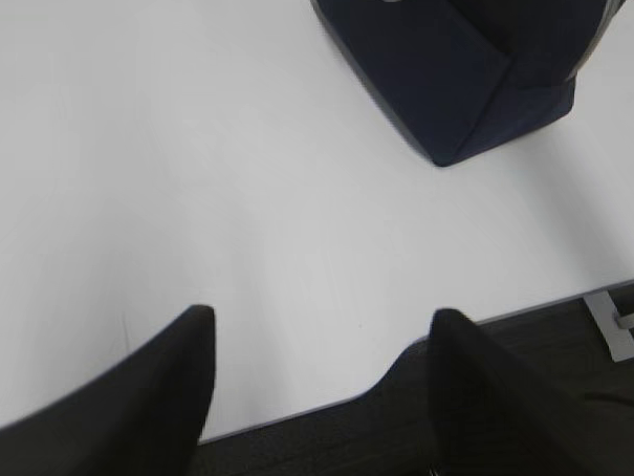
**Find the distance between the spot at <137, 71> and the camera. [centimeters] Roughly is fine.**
45 cm

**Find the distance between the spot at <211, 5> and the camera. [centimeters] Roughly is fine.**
50 cm

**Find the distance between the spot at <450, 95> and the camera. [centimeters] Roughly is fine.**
38 cm

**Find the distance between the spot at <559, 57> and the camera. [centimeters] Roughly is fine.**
32 cm

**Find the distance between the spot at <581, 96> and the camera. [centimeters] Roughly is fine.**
46 cm

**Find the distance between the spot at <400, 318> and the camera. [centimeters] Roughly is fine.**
37 cm

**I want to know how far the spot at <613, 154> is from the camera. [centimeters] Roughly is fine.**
43 cm

